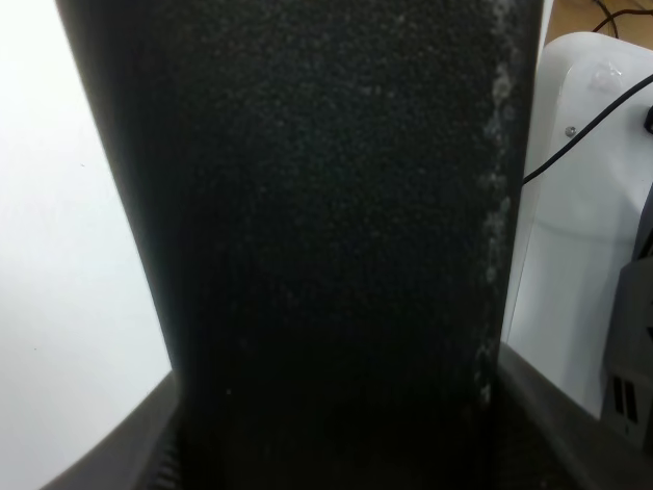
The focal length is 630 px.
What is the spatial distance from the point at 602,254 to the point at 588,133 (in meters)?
0.089

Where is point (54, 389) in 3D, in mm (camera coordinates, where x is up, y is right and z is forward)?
(-66, -124, 292)

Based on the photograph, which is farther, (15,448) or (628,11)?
(628,11)

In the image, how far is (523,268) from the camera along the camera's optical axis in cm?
45.7

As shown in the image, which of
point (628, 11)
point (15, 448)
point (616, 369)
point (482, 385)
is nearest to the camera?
point (482, 385)

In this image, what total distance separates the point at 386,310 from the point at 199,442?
31 mm

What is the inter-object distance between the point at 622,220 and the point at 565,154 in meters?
0.065

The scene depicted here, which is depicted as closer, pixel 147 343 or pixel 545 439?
pixel 545 439

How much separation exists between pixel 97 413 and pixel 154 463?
0.778 feet

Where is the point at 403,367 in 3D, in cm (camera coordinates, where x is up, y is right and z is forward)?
(-1.7, 1.1, 8.8)

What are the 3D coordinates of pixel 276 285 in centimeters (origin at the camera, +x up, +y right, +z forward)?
(-0.5, -0.7, 8.3)

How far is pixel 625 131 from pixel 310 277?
0.460m

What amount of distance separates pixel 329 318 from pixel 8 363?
0.253m

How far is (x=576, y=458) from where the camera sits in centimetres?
7.0

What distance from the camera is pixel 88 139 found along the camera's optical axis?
0.995 ft

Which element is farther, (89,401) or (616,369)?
(616,369)

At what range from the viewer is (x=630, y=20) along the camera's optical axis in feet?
3.112

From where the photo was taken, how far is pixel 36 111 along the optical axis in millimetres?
299

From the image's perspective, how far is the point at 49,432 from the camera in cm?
29.1

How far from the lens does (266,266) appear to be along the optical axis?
8.2 cm

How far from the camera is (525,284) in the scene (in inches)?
17.98

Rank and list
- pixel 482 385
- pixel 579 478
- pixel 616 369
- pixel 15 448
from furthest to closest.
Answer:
1. pixel 616 369
2. pixel 15 448
3. pixel 482 385
4. pixel 579 478

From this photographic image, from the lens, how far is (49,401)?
292 millimetres
